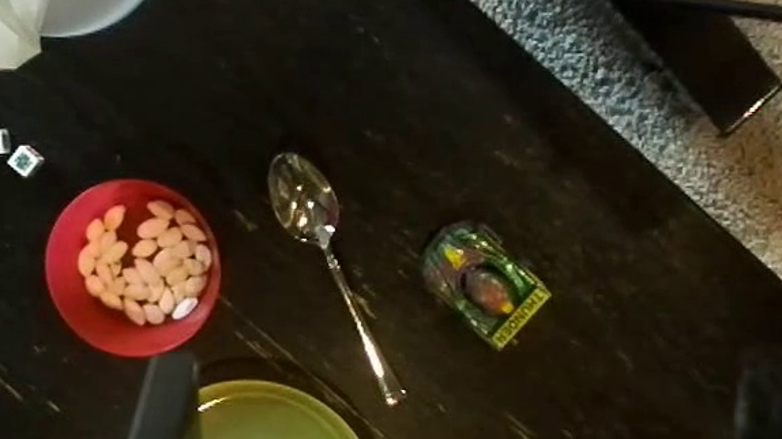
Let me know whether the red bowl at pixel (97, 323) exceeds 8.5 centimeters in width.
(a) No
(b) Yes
b
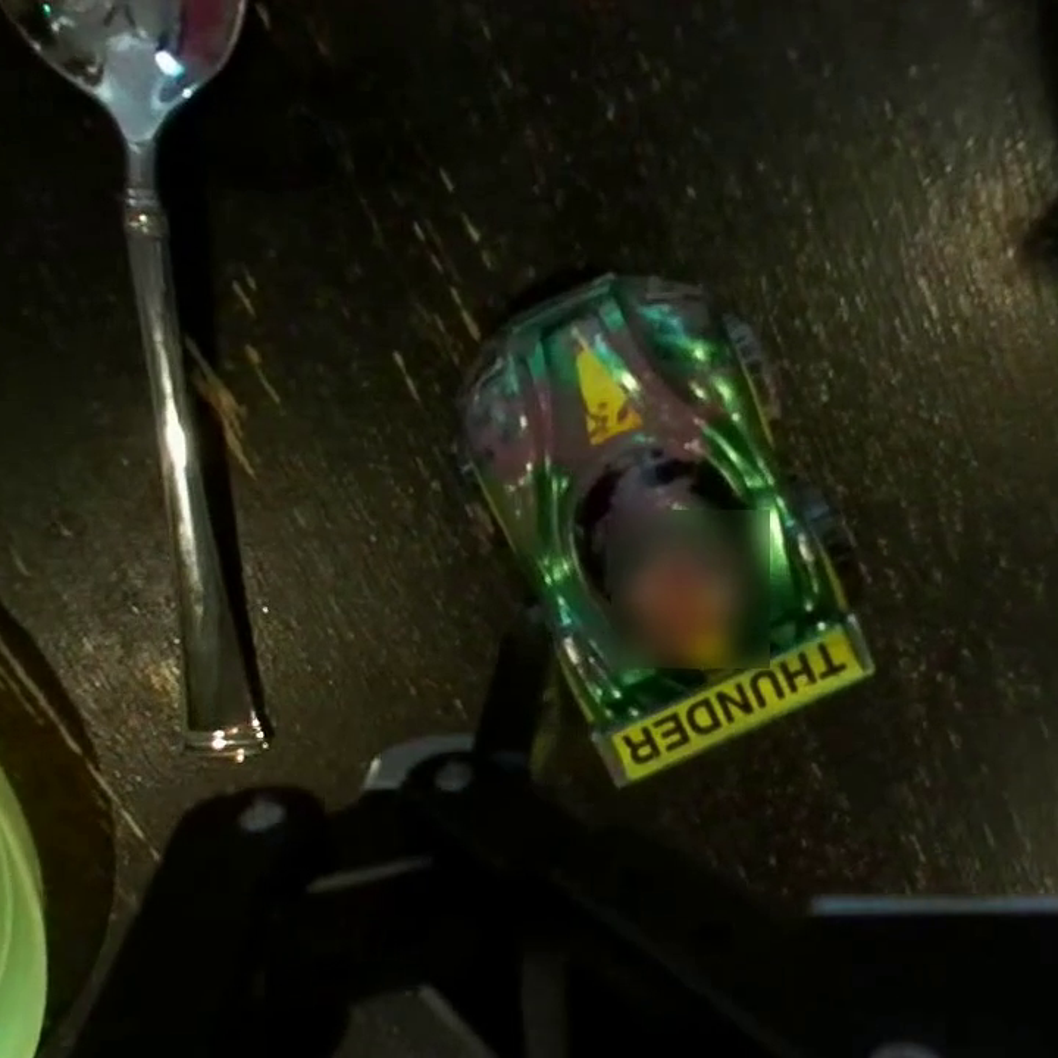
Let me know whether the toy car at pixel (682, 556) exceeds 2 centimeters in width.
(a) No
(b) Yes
b
